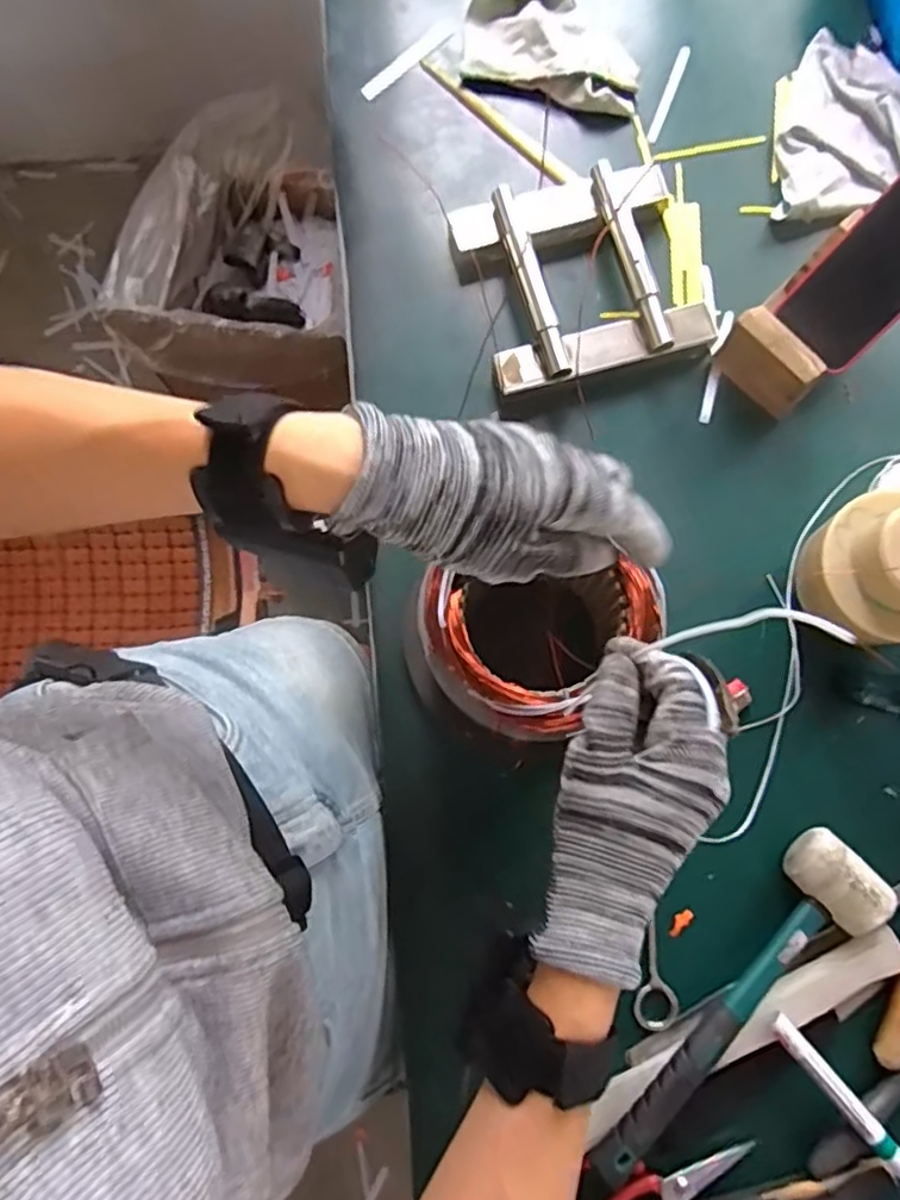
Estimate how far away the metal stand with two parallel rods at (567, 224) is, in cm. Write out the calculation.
Edge pixels: (493, 363), (715, 305)
True span ≈ 20.4 cm
Span in the image = √((715 - 493)² + (363 - 305)²) = 229 px
Focal length ≈ 730 px
Distance = focal length × true span / span in the image = 730 × 20.4 / 229 = 65.0 cm
